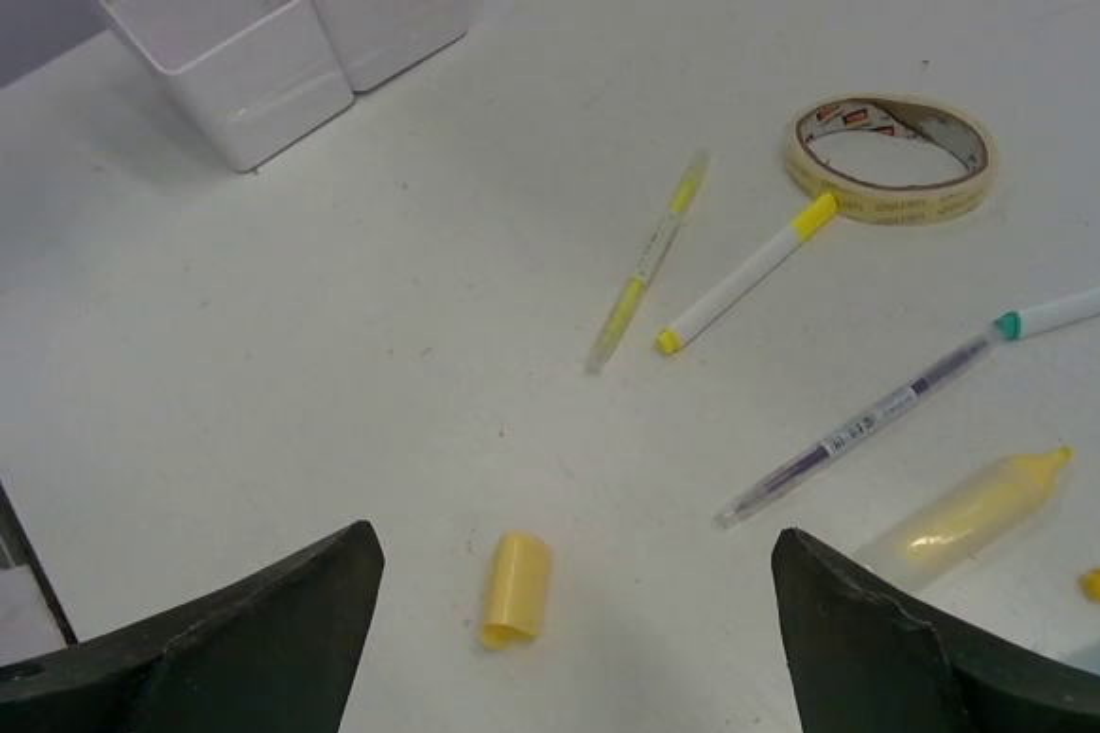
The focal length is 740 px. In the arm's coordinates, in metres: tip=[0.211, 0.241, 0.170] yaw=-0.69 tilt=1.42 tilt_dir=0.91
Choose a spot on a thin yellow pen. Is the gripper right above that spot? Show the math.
Thin yellow pen: at (624, 310)
Spot straight below the gripper: (644, 712)
Gap right in the image ≈ -0.006 m
Gap up in the image ≈ 0.187 m
Image right, in the arm's axes = (cos(yaw), sin(yaw)) = (cos(-0.69), sin(-0.69)) = (0.771, -0.637)
Image up, in the arm's axes = (-sin(yaw), cos(yaw)) = (0.637, 0.771)
Move = gap right × image right + gap up × image up = -0.006 × (0.771, -0.637) + 0.187 × (0.637, 0.771) = (0.114, 0.148) m
Goal = tip + move = (0.211, 0.241) + (0.114, 0.148) = (0.325, 0.389) m
Distance to move = √(0.114² + 0.148²) = 0.187 m
Lined up (within 0.02 m)? 0.187 ≥ 0.02, so no
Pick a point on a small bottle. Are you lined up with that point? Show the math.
Small bottle: at (985, 505)
Spot straight below the gripper: (644, 712)
Gap right in the image ≈ 0.135 m
Gap up in the image ≈ 0.072 m
Image right, in the arm's axes = (cos(yaw), sin(yaw)) = (cos(-0.69), sin(-0.69)) = (0.771, -0.637)
Image up, in the arm's axes = (-sin(yaw), cos(yaw)) = (0.637, 0.771)
Move = gap right × image right + gap up × image up = 0.135 × (0.771, -0.637) + 0.072 × (0.637, 0.771) = (0.150, -0.030) m
Goal = tip + move = (0.211, 0.241) + (0.150, -0.030) = (0.361, 0.211) m
Distance to move = √(0.150² + (-0.030)²) = 0.153 m
Lined up (within 0.02 m)? 0.153 ≥ 0.02, so no
